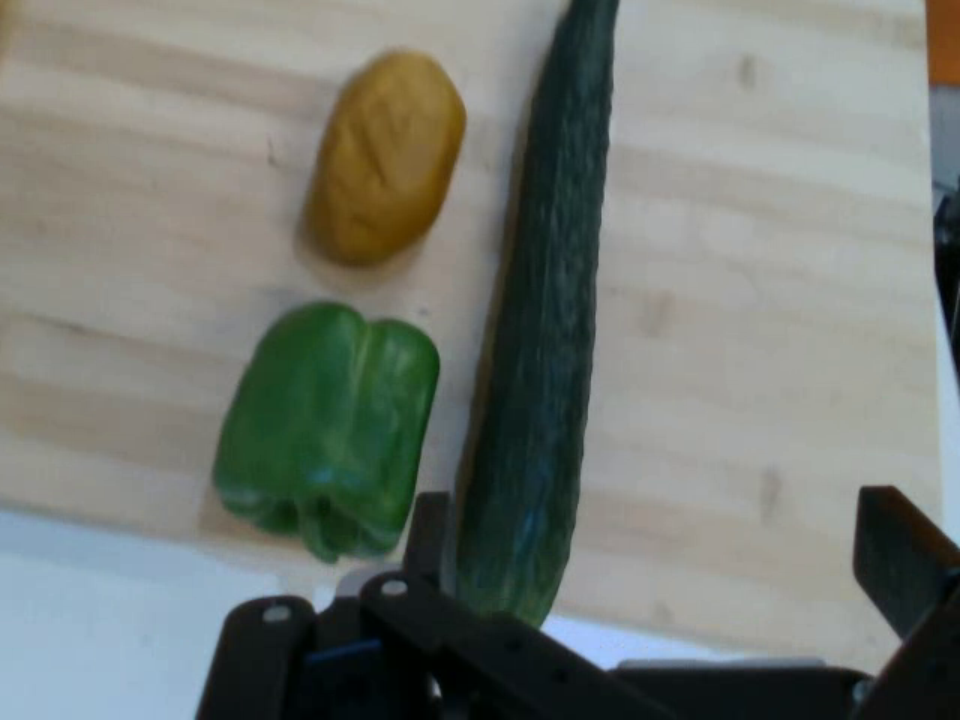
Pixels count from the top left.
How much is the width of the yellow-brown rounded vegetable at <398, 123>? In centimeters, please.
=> about 5.1 cm
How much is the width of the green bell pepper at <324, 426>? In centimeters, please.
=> about 6.4 cm
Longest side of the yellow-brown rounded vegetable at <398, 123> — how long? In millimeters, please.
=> about 88 mm
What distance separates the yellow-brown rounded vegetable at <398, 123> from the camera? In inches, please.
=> about 13.7 in
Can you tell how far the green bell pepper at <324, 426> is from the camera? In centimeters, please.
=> about 29.7 cm
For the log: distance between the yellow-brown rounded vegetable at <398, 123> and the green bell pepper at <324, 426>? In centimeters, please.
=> about 12.5 cm
